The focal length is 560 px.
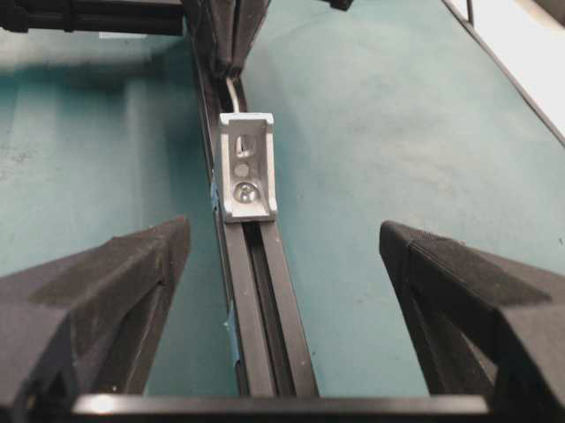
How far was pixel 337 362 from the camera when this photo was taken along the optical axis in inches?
8.09

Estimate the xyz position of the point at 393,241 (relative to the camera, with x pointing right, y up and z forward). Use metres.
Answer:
(0.033, -0.009, 0.154)

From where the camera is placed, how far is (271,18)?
38.6 centimetres

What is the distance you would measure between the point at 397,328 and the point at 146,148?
144mm

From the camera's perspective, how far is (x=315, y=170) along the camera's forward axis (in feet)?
0.919

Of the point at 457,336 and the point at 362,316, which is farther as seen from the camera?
the point at 362,316

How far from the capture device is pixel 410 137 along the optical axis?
0.311 m

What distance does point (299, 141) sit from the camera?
11.59 inches

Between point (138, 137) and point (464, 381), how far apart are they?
0.665ft

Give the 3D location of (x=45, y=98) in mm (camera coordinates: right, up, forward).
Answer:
(-118, 57, 290)

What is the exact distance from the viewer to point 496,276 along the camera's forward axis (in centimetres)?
10.9

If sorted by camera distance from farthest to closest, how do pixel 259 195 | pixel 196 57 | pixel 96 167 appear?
pixel 196 57 > pixel 96 167 > pixel 259 195

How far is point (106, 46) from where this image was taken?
0.333 metres

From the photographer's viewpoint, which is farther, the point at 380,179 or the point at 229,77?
the point at 380,179

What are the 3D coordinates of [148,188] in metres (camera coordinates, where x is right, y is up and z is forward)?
(-0.056, 0.009, 0.254)

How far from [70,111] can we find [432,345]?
224 mm

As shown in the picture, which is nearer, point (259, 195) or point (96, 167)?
point (259, 195)

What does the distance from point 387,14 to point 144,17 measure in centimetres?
19.2

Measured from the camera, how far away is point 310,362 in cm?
16.2

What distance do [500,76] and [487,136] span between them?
0.245 ft

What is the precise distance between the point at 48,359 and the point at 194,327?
120 millimetres

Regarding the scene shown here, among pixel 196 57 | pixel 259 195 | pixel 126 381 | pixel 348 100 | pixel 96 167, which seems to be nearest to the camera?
pixel 126 381

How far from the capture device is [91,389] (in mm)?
121
